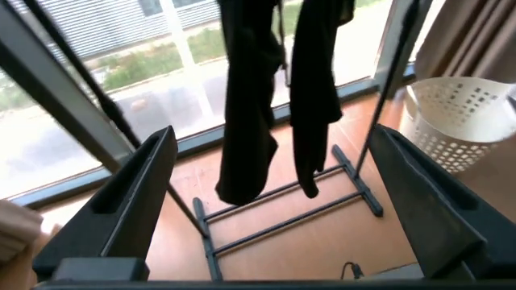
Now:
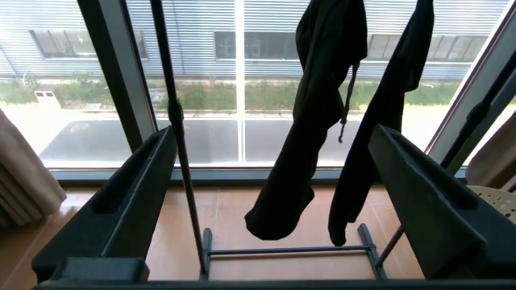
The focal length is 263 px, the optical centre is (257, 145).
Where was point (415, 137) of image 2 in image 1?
[367, 48]
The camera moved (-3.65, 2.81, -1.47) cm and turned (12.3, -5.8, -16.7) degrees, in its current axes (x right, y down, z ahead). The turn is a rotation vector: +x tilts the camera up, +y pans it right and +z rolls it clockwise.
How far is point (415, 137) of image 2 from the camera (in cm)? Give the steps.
Match in image 1: (367, 48)
Lens distortion: small
With the camera's turn undone = (367, 48) rotated by (-12.3, 5.8, 16.7) degrees = (410, 143)
Parallax in y = 143 − 137 = 6 px, too small to triangulate
Estimated depth ≈ 127.7 cm
